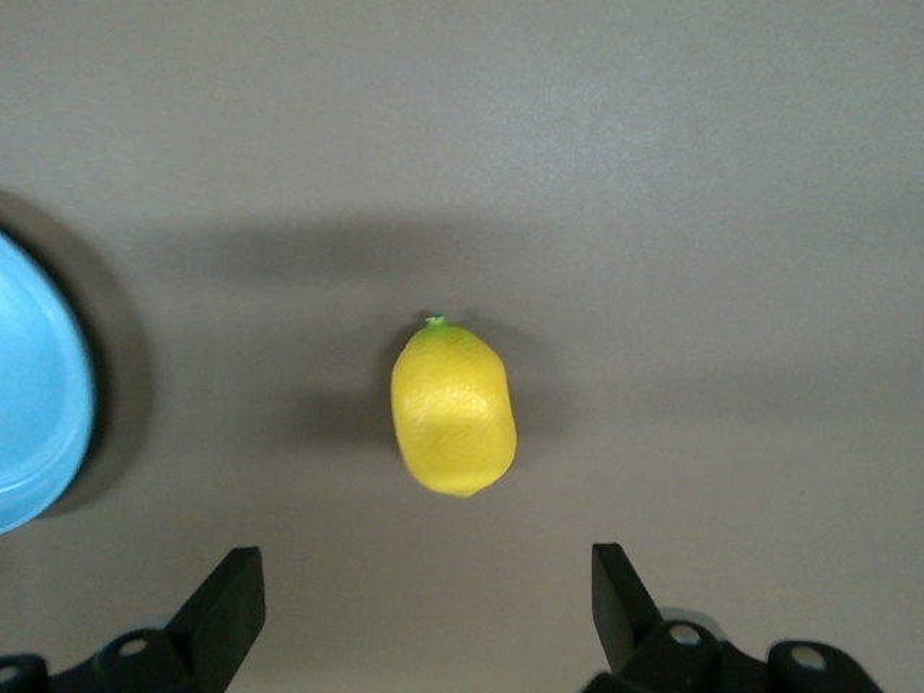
Question: Is the closest approach of the TCP's axis to the lemon within 1.6 inches? Yes or no?
Answer: yes

Question: how far forward must the claw go to be level with the lemon
No need to be exact.
Answer: 4 inches

